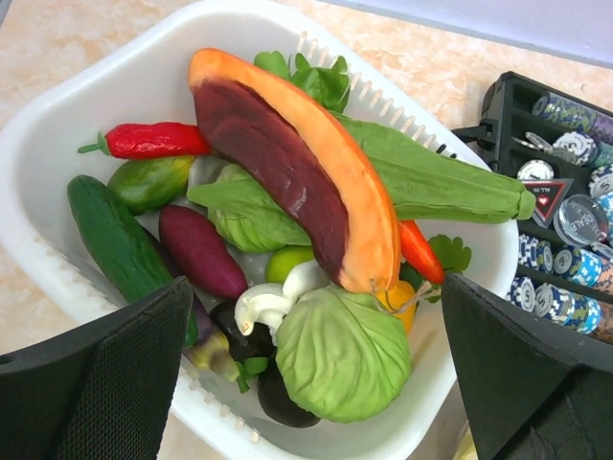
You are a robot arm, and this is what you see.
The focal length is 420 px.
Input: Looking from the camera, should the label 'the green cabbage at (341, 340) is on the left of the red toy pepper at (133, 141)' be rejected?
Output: yes
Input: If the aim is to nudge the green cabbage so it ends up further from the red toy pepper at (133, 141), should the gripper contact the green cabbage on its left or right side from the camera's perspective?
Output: left
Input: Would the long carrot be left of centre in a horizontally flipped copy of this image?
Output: yes
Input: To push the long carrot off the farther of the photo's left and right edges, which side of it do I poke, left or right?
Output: right
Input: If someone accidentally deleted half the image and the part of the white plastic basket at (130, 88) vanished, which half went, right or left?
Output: left
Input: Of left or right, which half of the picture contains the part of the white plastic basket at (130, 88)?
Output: left
